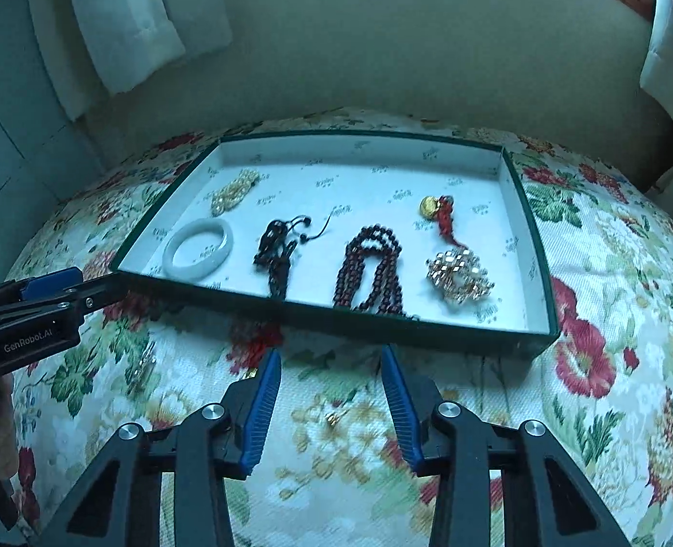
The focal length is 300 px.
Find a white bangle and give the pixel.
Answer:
(199,249)

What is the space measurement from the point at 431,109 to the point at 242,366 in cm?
49.6

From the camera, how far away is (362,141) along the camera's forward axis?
0.939 feet

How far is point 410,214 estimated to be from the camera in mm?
241

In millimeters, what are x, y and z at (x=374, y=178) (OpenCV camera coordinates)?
(37, -92, 278)

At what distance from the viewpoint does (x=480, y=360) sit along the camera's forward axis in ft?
0.52

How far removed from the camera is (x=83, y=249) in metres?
0.28

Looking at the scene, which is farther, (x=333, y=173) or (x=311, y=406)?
(x=333, y=173)

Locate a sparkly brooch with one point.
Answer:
(461, 272)

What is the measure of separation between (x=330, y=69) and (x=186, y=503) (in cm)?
55.0

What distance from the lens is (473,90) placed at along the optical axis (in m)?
0.40

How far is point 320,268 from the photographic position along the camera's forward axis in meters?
0.21

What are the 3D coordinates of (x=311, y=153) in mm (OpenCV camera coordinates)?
(-27, -132, 307)

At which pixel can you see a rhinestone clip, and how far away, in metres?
(143,369), 0.174 metres

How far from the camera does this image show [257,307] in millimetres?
173

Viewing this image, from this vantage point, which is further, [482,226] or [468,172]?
[468,172]

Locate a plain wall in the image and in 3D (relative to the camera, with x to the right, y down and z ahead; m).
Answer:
(377,55), at (0.069, -0.362, 0.390)

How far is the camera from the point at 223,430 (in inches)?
2.66

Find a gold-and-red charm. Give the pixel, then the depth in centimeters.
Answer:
(439, 212), 22.6 centimeters

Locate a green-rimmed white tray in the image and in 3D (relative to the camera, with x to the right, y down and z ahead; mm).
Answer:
(328, 318), at (-4, 25, 161)

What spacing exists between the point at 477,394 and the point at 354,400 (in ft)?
0.24

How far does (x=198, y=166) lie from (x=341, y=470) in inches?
12.66
